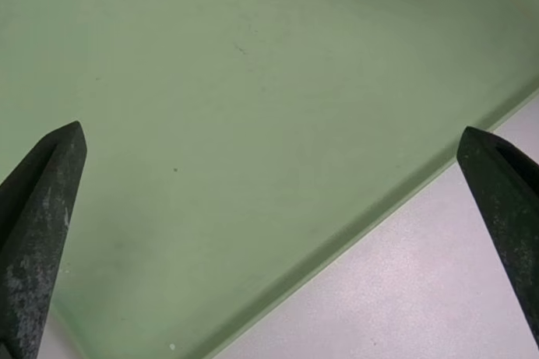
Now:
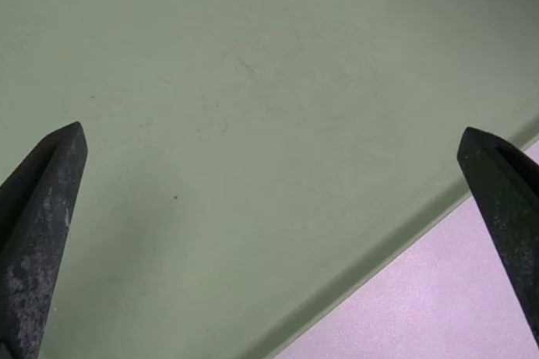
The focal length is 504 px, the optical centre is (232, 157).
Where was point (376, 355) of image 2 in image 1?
[363, 314]
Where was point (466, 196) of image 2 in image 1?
[446, 168]
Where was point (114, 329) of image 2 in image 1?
[120, 289]
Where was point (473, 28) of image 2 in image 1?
[451, 13]
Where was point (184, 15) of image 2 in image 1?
[182, 3]
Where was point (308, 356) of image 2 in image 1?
[299, 314]
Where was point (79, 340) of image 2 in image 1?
[88, 299]
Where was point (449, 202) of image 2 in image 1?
[426, 174]
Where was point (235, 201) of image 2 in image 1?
[231, 173]
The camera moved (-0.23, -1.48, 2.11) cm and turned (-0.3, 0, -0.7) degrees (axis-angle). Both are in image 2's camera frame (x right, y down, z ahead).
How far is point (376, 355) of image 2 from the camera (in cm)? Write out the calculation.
In image 1: (363, 314)
Lens distortion: small
With the camera's turn undone = (363, 314) rotated by (0.3, 0, 0.7) degrees = (361, 313)
Disparity in y = 313 - 355 = -42 px
Pixels from centre = 313 - 157 = 156 px
Depth = (focal length * move down - pixels from centre * move ahead) / disparity = (504 * (-1.48) - 156 * 2.11) / (-42) = (-745.92 - 329.16) / (-42) = -1075.08 / (-42) = 25.6 cm
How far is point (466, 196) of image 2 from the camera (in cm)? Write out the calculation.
In image 1: (446, 168)
Lens distortion: small
With the camera's turn undone = (446, 168) rotated by (0.3, 0, 0.7) degrees = (446, 168)
Disparity in y = 168 - 196 = -28 px
Pixels from centre = 168 - 157 = 11 px
Depth = (focal length * move down - pixels from centre * move ahead) / disparity = (504 * (-1.48) - 11 * 2.11) / (-28) = (-745.92 - 23.21) / (-28) = -769.13 / (-28) = 27.5 cm
